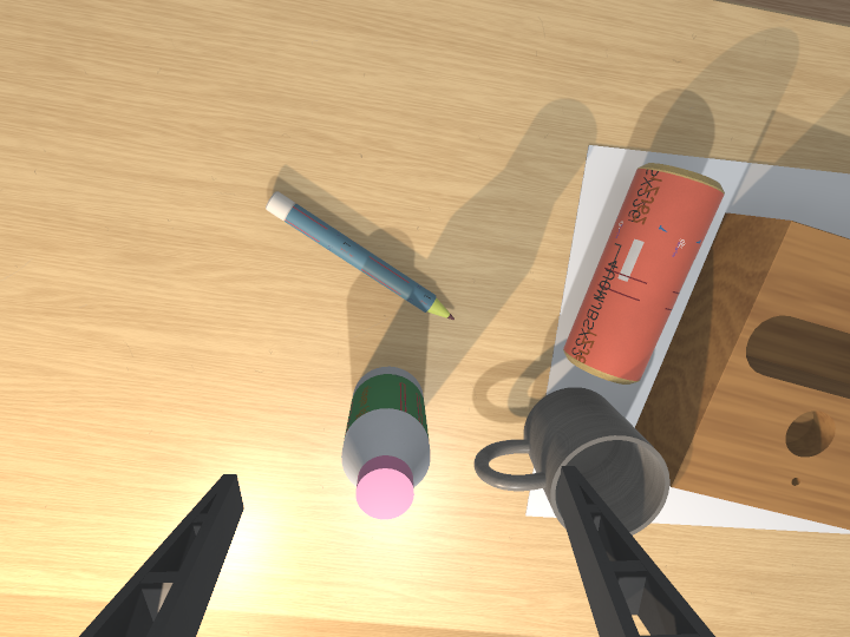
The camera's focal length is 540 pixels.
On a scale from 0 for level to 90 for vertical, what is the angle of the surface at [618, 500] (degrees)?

around 89 deg

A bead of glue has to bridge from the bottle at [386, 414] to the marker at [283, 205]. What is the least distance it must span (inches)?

around 2 inches

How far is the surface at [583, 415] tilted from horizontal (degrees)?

around 89 deg

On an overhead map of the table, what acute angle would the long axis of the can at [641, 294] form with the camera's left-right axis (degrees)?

around 72 deg

